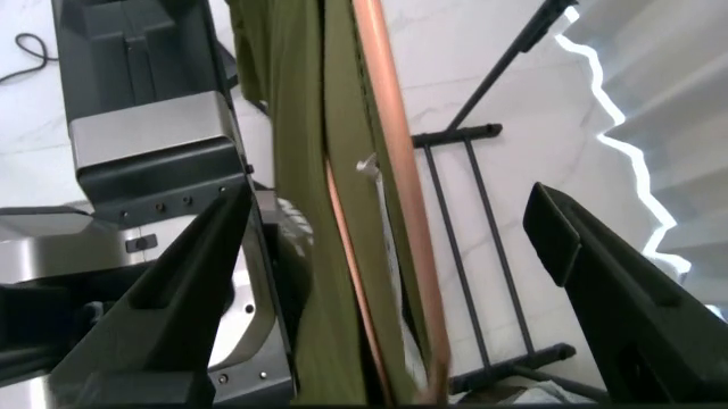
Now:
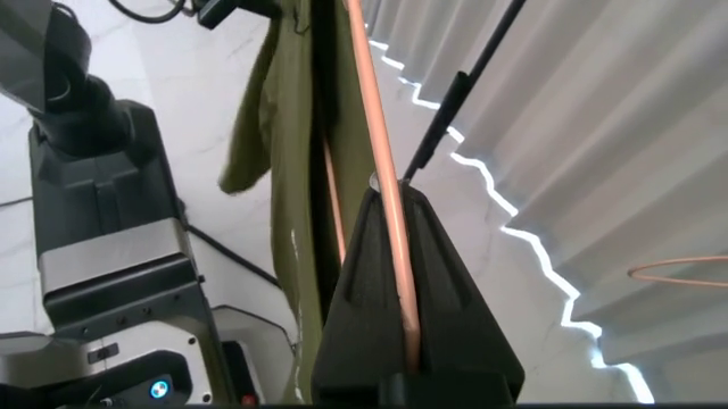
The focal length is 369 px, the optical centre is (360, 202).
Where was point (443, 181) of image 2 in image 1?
[541, 70]
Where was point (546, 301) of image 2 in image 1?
[632, 226]
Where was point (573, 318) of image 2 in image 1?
[660, 250]
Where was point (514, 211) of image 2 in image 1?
[620, 119]
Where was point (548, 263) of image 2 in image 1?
[647, 184]
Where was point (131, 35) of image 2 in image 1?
out of view
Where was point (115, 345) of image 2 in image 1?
[153, 237]
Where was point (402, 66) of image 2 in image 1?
out of view
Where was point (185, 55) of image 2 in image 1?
out of view
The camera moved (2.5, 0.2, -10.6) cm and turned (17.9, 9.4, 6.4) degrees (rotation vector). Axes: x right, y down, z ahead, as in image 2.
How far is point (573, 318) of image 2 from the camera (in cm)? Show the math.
In image 1: (660, 250)
Lens distortion: too large to triangulate
Estimated depth ≈ 134.0 cm
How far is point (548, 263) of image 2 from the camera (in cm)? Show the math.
In image 1: (647, 184)
Lens distortion: too large to triangulate
Estimated depth ≈ 145.2 cm
